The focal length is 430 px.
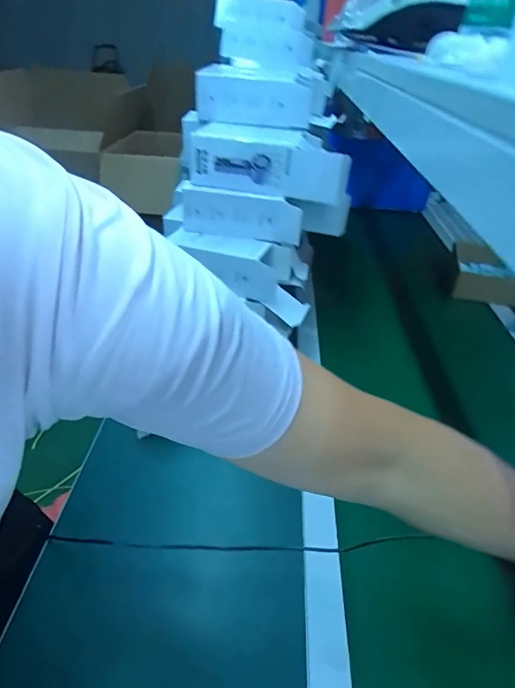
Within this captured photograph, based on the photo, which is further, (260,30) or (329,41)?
(329,41)

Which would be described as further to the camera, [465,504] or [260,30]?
[260,30]

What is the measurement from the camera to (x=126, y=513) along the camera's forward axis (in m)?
0.57

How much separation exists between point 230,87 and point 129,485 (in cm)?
61.8

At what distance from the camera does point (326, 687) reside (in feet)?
1.32

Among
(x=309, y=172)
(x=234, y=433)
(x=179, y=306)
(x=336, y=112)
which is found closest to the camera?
(x=179, y=306)

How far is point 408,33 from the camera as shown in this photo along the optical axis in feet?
1.96

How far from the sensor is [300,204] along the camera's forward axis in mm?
642

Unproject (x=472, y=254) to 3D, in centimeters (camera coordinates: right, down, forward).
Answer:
(54.7, -22.9, 108.4)

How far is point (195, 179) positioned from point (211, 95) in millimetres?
137

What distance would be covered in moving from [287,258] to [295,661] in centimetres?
54.7

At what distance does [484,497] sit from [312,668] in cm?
25.7

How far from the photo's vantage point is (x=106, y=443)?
592 mm

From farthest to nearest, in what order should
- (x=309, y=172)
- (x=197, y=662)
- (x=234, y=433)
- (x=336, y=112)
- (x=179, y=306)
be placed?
(x=336, y=112) → (x=309, y=172) → (x=197, y=662) → (x=234, y=433) → (x=179, y=306)

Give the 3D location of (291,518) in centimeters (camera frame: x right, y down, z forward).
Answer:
(4.3, 22.3, 54.4)

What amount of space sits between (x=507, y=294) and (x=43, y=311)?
1.00 meters

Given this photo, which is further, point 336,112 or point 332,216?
point 336,112

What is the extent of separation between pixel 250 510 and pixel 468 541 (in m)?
0.29

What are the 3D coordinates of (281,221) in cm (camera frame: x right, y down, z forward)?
(3.7, -18.5, 64.3)

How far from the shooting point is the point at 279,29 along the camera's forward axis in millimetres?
788

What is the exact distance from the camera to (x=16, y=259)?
0.16 metres

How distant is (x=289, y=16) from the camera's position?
2.491 feet

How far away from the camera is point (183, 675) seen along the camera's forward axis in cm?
51.4
